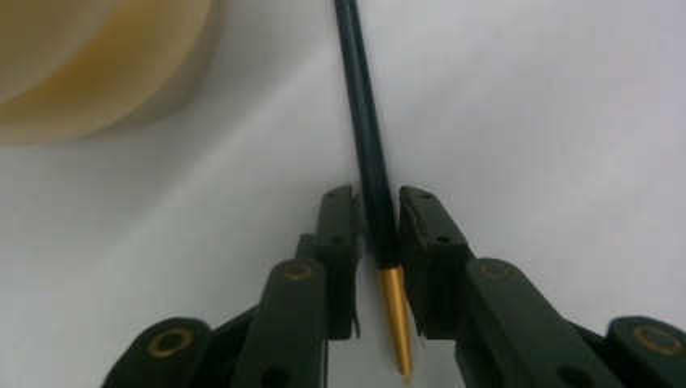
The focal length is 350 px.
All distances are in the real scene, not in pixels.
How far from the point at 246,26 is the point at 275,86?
18mm

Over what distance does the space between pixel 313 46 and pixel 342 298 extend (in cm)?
7.0

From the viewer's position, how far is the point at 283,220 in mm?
104

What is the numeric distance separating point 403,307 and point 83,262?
0.309 ft

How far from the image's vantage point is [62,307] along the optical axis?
10.1 centimetres

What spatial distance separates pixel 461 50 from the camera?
103 millimetres

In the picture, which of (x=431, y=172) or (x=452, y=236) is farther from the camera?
(x=431, y=172)

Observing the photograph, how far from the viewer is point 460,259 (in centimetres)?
7.0

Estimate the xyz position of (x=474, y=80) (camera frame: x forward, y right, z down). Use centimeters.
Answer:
(10.5, 3.9, -3.4)

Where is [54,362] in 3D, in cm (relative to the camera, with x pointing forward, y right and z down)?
(10.3, -8.5, 5.0)

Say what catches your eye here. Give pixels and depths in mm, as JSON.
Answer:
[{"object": "thin dark pencil", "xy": [368, 138], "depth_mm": 100}]

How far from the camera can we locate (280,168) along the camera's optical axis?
10.2cm

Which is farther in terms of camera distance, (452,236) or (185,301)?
(185,301)

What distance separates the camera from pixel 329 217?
0.258 feet

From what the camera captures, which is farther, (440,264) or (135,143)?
(135,143)

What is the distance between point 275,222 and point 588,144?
0.10 meters

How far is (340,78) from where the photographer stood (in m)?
0.10

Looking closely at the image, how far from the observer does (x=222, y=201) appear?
0.10 metres
